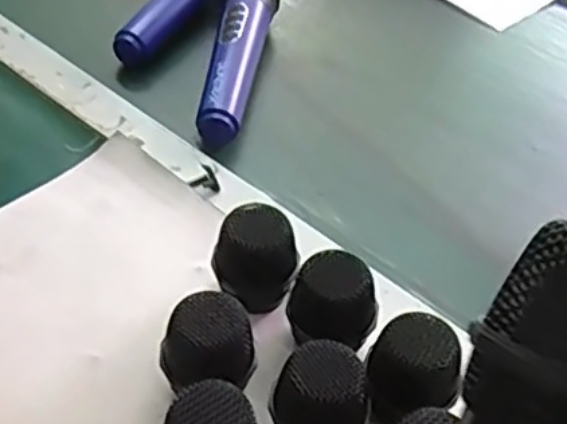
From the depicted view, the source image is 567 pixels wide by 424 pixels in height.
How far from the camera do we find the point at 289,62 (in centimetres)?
64.5

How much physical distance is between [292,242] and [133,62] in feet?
0.881

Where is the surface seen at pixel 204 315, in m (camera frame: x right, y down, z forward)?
(-0.038, 0.051, 0.372)

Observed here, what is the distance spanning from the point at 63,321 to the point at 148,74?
250 millimetres

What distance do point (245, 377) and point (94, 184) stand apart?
189mm

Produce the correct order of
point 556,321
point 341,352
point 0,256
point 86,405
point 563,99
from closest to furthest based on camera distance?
1. point 556,321
2. point 341,352
3. point 86,405
4. point 0,256
5. point 563,99

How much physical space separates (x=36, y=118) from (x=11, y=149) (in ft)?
0.116

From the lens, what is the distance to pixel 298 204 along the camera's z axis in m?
0.528

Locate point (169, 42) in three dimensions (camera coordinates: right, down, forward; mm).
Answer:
(-94, -141, 637)

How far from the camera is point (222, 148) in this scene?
56.2cm

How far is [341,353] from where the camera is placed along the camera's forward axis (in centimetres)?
36.1

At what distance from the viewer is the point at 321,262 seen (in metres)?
0.404

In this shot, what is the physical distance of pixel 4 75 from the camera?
0.592m

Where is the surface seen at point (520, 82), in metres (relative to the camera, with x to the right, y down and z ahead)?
(0.199, -0.109, 0.652)

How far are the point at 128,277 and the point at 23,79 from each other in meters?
0.219

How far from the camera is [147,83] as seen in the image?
2.016 feet

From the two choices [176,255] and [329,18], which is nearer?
[176,255]

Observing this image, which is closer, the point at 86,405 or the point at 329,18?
the point at 86,405

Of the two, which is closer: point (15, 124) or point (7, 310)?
point (7, 310)

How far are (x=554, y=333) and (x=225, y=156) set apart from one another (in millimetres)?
413

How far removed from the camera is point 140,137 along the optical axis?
547mm

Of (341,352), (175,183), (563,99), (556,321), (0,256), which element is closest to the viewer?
(556,321)

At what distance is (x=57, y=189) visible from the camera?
1.650ft
